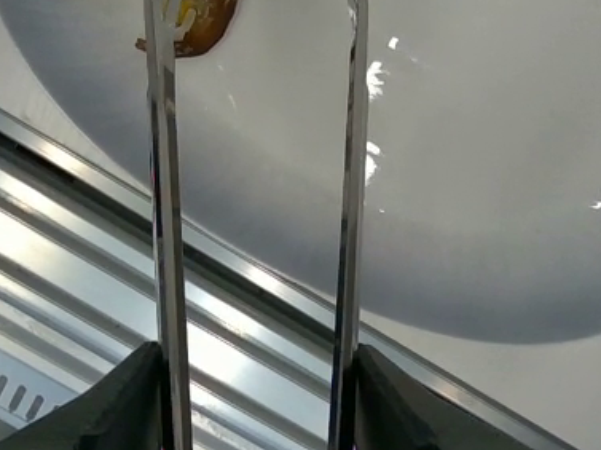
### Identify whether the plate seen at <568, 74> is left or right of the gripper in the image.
right

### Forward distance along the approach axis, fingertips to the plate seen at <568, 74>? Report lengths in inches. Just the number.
5.5

